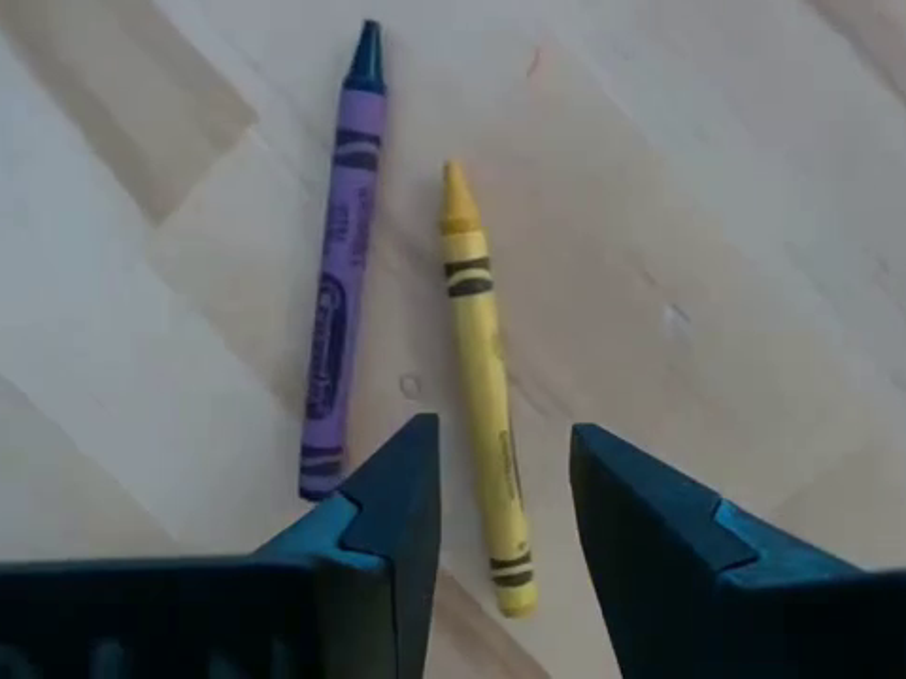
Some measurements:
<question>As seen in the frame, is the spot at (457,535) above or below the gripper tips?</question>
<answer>Below</answer>
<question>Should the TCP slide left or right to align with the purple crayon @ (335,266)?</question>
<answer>Left</answer>
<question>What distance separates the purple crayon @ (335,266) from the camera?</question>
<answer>11.6 cm</answer>
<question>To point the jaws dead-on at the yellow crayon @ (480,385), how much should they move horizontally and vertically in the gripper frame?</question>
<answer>Left by 0.7 cm, up by 0.7 cm</answer>
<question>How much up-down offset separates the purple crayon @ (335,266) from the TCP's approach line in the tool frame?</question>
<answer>Up by 2.8 cm</answer>
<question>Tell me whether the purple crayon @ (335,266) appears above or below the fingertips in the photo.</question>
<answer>Above</answer>
